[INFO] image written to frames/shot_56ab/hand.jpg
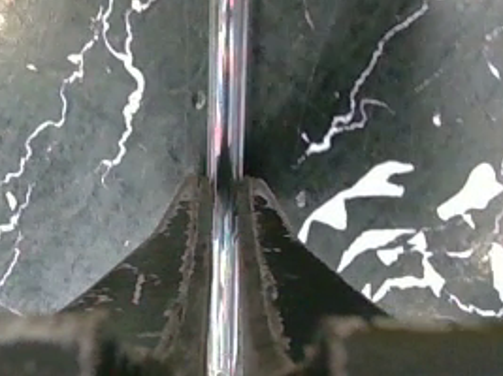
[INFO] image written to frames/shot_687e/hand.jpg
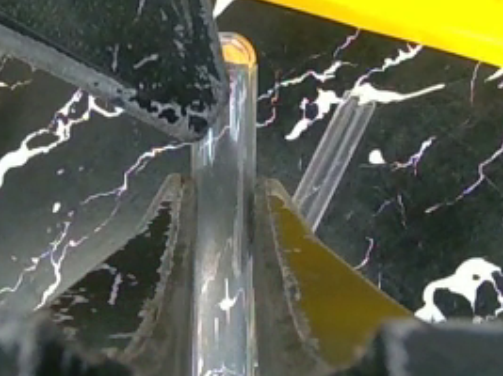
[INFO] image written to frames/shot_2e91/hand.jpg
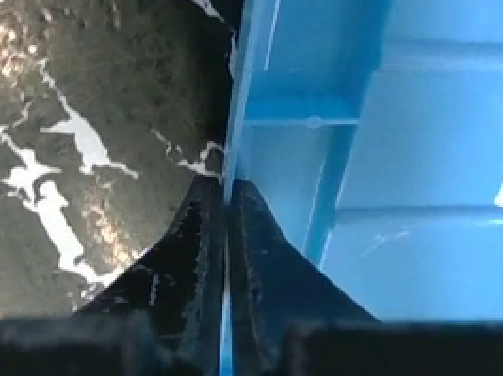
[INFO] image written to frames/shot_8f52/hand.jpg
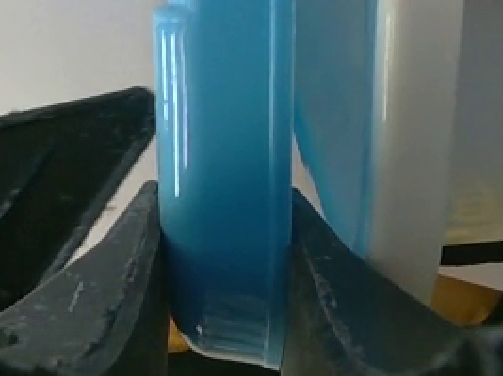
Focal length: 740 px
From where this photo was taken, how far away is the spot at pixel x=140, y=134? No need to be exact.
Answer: The spot at pixel x=140, y=134 has a depth from the camera of 23 cm.
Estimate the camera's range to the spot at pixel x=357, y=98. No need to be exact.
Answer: The picture puts the spot at pixel x=357, y=98 at a depth of 11 cm.
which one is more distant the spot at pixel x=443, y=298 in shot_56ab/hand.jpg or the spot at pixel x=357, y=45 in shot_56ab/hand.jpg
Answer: Of the two, the spot at pixel x=443, y=298 in shot_56ab/hand.jpg and the spot at pixel x=357, y=45 in shot_56ab/hand.jpg, the farther is the spot at pixel x=443, y=298 in shot_56ab/hand.jpg.
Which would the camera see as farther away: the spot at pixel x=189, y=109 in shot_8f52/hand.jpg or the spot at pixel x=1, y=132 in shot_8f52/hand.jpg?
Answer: From the camera's viewpoint, the farther of the spot at pixel x=189, y=109 in shot_8f52/hand.jpg and the spot at pixel x=1, y=132 in shot_8f52/hand.jpg is the spot at pixel x=1, y=132 in shot_8f52/hand.jpg.
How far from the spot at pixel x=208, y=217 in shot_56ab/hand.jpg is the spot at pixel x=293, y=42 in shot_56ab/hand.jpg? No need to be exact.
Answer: The 3D distance between the spot at pixel x=293, y=42 in shot_56ab/hand.jpg and the spot at pixel x=208, y=217 in shot_56ab/hand.jpg comes to 4 cm.
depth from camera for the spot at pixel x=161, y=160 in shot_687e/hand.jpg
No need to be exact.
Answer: The distance between the lens and the spot at pixel x=161, y=160 in shot_687e/hand.jpg is 31 cm.
